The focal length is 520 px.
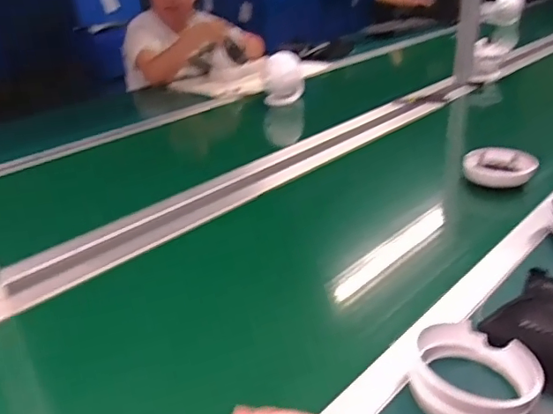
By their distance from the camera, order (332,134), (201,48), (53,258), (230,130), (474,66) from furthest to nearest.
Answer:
(230,130), (201,48), (474,66), (332,134), (53,258)

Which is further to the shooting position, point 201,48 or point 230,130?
point 230,130

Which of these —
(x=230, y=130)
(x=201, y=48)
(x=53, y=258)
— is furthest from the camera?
(x=230, y=130)

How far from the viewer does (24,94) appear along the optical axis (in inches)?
92.79

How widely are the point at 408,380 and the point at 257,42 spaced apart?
5.845 feet

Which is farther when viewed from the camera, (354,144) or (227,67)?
(227,67)

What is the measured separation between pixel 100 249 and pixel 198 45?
1.24m

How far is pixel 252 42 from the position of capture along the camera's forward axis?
2045mm

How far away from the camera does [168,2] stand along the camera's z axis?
1.85m

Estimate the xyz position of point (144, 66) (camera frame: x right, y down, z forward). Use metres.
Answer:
(-0.496, -0.527, 1.921)

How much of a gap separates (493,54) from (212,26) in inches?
38.24

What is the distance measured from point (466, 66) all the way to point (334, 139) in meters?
0.59

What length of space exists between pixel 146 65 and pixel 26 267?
129.3 centimetres

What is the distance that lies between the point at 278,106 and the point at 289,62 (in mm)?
129

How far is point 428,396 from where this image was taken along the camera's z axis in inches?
19.90

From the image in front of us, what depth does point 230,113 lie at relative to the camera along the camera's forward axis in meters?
2.02

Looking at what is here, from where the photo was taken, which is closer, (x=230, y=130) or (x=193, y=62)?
(x=193, y=62)

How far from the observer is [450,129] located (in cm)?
169.0

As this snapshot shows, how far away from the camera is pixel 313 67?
1.97 metres

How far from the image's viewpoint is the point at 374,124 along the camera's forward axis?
1.39 m

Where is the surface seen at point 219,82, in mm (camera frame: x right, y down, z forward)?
(-201, -437, 1801)

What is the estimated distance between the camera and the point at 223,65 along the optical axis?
1857 mm

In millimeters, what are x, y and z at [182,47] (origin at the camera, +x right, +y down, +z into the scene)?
(-346, -586, 1880)
